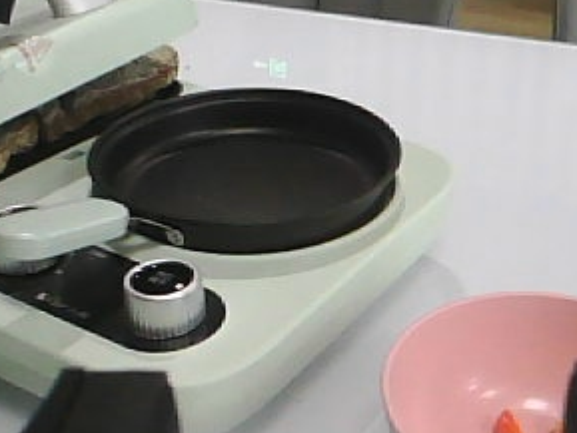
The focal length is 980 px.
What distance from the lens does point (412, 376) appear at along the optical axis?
39.6 centimetres

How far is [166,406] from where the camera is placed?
0.102m

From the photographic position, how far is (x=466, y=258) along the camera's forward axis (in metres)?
0.566

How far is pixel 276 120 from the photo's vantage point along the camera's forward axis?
0.580 metres

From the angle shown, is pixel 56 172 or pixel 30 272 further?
pixel 56 172

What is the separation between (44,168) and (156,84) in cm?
10.9

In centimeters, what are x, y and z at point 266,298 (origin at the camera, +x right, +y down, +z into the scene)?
(-0.9, 3.5, 42.8)

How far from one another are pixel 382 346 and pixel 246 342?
0.369ft

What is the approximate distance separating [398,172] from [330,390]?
0.433 feet

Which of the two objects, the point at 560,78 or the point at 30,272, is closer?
the point at 30,272

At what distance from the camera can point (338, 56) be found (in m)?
0.866

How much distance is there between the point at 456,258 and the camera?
1.856ft

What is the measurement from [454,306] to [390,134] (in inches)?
5.54

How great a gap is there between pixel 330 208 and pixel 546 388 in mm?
126

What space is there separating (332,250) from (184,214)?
0.084 m

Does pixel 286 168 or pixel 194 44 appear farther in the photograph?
pixel 194 44

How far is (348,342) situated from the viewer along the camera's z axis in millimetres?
495

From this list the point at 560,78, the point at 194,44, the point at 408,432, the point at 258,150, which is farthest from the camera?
the point at 194,44

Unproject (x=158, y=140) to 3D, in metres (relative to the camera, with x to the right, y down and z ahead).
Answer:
(-0.074, -0.043, 0.564)

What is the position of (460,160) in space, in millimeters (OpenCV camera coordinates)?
(120, -39, 680)

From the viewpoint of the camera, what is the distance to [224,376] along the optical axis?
0.386 m

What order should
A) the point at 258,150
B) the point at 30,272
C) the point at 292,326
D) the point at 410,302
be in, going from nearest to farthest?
the point at 292,326
the point at 30,272
the point at 410,302
the point at 258,150

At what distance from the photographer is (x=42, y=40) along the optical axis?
51.9 centimetres
